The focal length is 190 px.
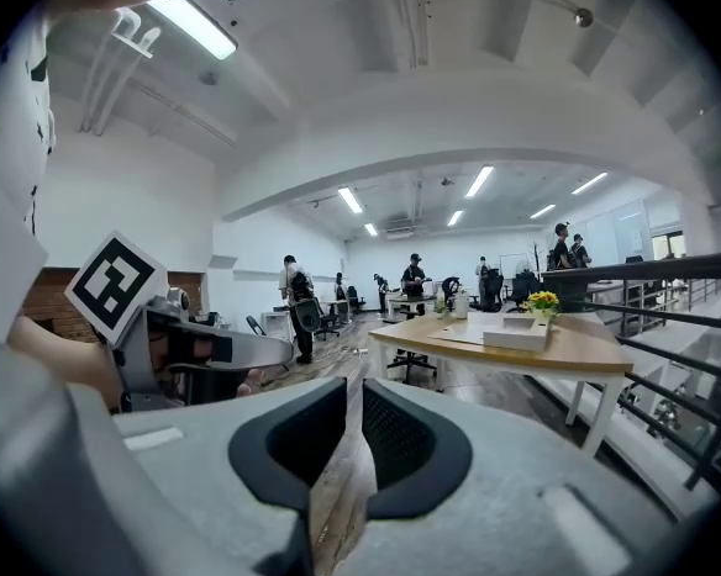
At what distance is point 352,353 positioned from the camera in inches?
109.87

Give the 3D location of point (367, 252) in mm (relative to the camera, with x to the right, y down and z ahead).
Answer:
(237, -1242, 6406)

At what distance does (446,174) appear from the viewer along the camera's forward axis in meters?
3.879

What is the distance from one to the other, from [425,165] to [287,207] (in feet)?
11.255

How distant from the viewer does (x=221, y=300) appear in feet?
7.366

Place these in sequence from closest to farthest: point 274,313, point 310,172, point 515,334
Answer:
point 515,334 < point 310,172 < point 274,313

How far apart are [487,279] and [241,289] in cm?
439.7

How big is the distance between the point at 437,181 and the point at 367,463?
5348mm

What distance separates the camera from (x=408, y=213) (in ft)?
19.480

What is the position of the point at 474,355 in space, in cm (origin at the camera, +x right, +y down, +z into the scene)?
(44.5, 26.3, 64.3)

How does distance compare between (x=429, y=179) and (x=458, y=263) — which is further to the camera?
(x=458, y=263)

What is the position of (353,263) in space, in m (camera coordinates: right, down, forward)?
(-0.234, -0.856, 6.417)

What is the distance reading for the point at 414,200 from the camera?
503.7 centimetres

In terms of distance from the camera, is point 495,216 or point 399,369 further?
point 495,216

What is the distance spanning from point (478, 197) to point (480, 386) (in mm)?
5697

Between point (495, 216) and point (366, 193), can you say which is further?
point (495, 216)

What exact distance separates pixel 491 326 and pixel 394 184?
417.7cm

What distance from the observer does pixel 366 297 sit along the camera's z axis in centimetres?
632.6

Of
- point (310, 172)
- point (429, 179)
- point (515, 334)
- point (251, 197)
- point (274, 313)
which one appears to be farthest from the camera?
point (429, 179)

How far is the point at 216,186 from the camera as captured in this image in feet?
6.821

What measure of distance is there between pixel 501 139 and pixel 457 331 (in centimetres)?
181.9

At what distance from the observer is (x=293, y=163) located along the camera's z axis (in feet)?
5.801

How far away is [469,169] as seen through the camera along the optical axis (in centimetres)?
364.6
